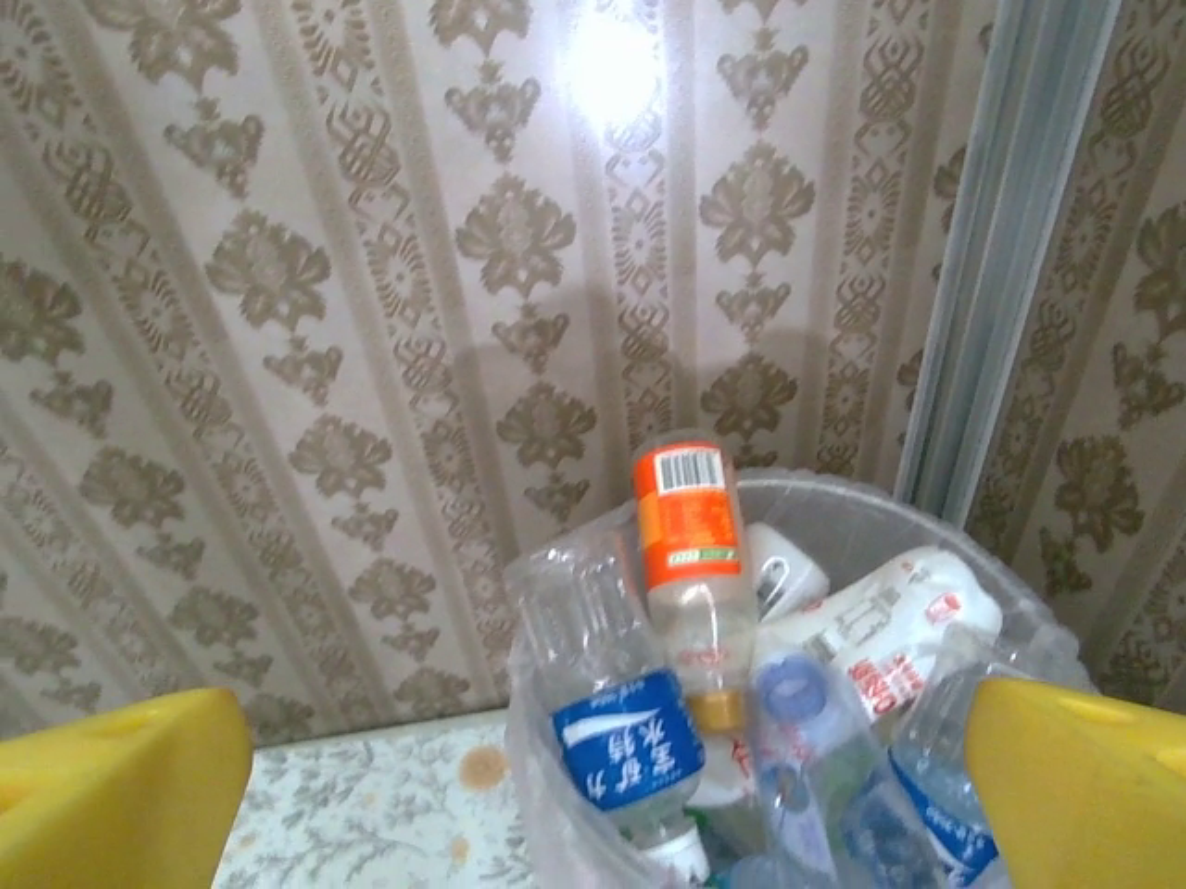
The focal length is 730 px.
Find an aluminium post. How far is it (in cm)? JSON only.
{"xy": [1001, 260], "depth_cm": 42.3}
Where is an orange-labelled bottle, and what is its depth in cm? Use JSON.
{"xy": [690, 556], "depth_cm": 37.1}
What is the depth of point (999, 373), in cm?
46.7
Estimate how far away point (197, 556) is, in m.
0.526
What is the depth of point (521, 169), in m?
0.392
